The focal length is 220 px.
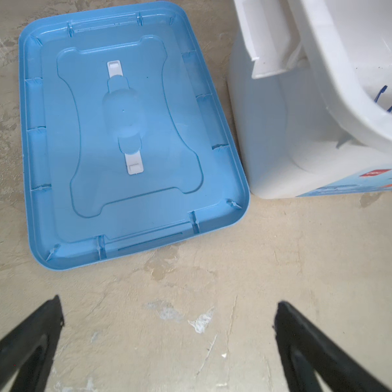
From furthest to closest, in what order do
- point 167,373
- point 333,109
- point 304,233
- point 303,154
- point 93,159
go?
1. point 304,233
2. point 93,159
3. point 167,373
4. point 303,154
5. point 333,109

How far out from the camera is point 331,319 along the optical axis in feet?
0.835

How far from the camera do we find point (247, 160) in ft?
0.866

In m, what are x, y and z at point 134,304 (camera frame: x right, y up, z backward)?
(-0.065, -0.105, -0.224)

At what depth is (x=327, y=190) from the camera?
24.6 cm

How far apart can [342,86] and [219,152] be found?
0.176 meters

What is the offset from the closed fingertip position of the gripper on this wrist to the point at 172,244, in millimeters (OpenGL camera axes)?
(-13, 1, -137)

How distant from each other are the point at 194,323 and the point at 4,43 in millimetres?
439

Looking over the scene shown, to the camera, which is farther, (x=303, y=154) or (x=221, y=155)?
(x=221, y=155)

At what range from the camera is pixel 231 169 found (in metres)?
0.278

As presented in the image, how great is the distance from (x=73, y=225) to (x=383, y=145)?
254 millimetres

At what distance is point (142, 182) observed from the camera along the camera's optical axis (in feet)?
0.835

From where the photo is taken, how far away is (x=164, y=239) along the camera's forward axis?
0.239m

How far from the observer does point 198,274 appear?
24.3cm

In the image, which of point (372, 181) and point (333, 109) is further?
point (372, 181)

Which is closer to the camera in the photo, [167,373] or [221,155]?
[167,373]

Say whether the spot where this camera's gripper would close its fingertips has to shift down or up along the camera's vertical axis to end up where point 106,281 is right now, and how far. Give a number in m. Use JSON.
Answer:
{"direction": "down", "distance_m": 0.036}

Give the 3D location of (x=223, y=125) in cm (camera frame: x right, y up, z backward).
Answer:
(3.3, 8.5, -28.8)

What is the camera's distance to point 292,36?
0.142 m

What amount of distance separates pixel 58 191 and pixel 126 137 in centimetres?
10.0

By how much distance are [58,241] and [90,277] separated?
5.1 cm

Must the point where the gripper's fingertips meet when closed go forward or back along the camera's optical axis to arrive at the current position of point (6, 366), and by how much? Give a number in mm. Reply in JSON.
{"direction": "back", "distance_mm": 35}

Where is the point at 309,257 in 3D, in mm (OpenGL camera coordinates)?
(126, -65, -269)

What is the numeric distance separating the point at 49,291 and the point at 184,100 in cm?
26.6

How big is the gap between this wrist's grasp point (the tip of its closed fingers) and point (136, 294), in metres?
0.150

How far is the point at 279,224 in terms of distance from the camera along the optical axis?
10.79 inches

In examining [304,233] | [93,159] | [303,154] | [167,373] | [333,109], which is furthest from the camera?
[304,233]
